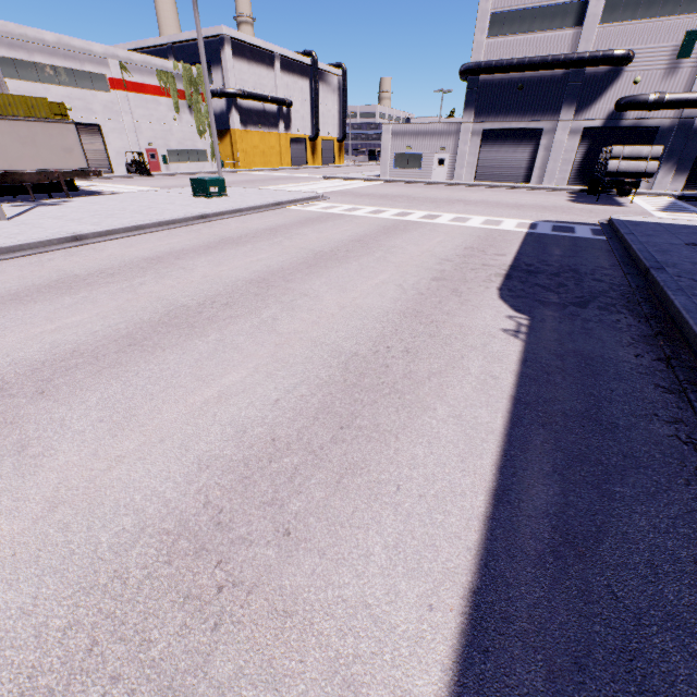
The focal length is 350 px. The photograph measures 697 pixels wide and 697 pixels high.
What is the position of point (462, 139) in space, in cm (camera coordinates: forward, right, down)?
(3291, 1075, -1969)

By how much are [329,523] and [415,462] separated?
1043 millimetres

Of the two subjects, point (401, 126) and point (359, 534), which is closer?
point (359, 534)

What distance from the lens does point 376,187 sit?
1176 inches

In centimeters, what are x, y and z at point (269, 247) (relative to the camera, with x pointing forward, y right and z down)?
(1091, -247, -315)

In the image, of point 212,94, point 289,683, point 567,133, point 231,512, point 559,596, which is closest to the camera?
point 289,683

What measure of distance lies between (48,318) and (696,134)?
40.0 meters

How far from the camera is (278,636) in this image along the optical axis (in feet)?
7.14

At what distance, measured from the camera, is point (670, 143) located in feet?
87.4

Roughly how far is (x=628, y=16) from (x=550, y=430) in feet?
123

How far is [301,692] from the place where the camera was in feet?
6.42

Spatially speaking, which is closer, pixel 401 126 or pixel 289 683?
pixel 289 683

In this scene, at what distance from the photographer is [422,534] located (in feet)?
9.11

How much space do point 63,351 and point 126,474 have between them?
123 inches

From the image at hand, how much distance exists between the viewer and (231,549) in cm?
265

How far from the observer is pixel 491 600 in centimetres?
237

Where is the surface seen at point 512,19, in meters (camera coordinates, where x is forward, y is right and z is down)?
(28.08, 13.21, -26.54)

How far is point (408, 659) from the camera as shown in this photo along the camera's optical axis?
2.09 meters

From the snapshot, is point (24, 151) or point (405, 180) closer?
point (24, 151)

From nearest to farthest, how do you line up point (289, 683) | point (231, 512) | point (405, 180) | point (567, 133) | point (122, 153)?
point (289, 683) < point (231, 512) < point (567, 133) < point (405, 180) < point (122, 153)

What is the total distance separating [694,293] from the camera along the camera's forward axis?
22.9 ft

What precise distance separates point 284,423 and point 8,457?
2664mm

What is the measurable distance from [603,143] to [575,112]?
3.44 m
